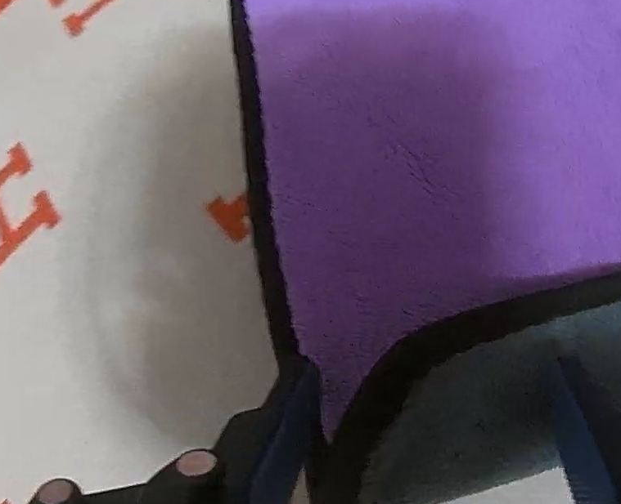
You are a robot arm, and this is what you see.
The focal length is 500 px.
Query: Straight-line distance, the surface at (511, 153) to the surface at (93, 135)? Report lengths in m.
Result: 0.142 m
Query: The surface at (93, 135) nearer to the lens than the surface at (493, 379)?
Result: no
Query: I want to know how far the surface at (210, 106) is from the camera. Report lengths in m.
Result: 0.162 m
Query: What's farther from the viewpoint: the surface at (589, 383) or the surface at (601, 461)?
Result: the surface at (589, 383)
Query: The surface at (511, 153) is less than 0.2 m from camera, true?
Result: yes
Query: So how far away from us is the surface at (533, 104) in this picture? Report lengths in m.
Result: 0.144 m
